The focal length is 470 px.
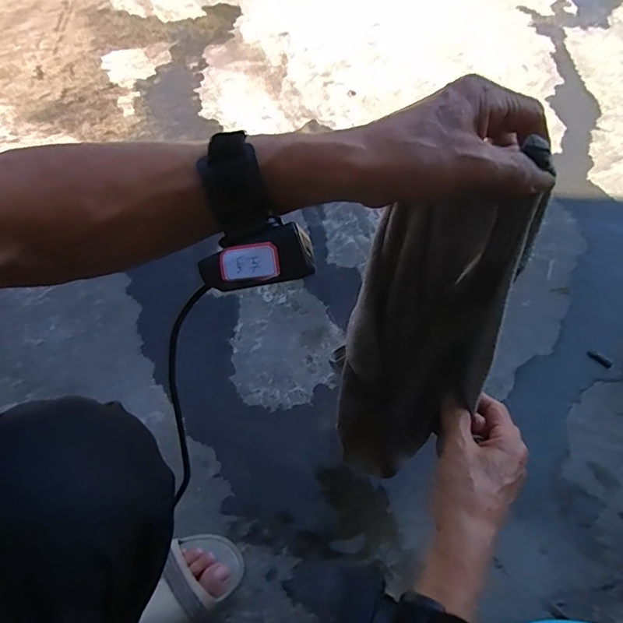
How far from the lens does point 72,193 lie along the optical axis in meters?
0.269

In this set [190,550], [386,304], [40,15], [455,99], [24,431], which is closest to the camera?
[24,431]

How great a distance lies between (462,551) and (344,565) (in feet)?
1.158

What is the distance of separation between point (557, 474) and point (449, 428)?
39.8cm

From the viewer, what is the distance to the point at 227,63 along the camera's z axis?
56.30 inches

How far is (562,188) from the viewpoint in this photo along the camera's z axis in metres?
1.086

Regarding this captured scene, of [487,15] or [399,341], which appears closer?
[399,341]

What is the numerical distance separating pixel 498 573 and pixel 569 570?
0.323 feet

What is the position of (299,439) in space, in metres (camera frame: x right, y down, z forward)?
(-0.019, 0.199, 0.723)

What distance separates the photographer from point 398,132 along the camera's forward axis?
0.906ft

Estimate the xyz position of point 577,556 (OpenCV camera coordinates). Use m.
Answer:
(0.359, 0.331, 0.629)

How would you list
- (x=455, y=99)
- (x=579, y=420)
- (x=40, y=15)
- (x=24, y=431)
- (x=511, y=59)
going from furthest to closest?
(x=40, y=15), (x=511, y=59), (x=579, y=420), (x=455, y=99), (x=24, y=431)

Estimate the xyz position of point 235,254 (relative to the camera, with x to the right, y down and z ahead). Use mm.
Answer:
(-48, -36, 295)

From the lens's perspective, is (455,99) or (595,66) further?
(595,66)

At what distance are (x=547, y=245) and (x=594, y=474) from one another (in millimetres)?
477

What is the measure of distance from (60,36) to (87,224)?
1.648 meters

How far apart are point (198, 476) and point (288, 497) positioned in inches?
5.40

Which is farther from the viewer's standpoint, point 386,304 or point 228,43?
point 228,43

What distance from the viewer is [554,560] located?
625 mm

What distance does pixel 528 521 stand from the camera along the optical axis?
65.5cm

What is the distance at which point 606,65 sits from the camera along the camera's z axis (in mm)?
1436

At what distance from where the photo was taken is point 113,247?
29.1cm

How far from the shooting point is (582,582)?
0.609m
